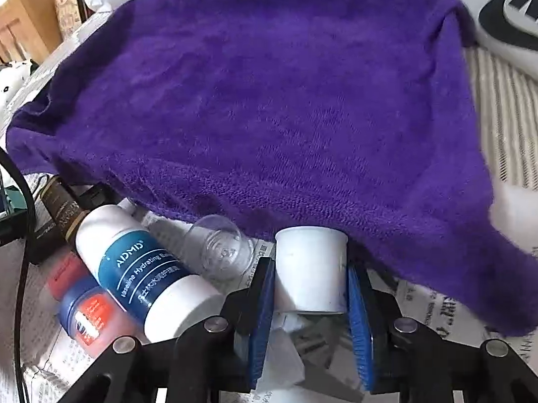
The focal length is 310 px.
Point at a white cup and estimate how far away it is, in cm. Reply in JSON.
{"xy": [311, 253], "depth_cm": 10.3}
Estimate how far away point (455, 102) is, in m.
0.137
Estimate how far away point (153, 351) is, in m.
0.066
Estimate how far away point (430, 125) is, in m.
0.166
